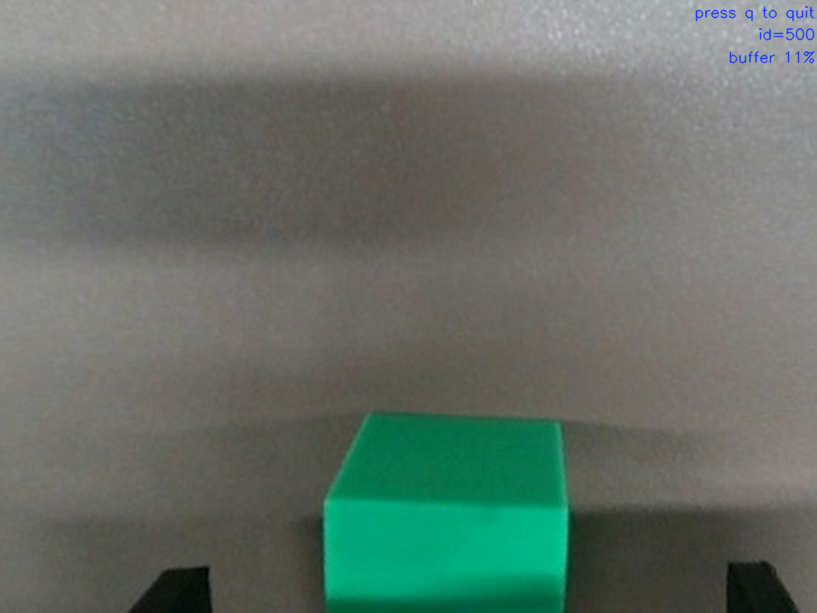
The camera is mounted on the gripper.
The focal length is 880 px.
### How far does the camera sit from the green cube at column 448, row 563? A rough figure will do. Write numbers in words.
five inches

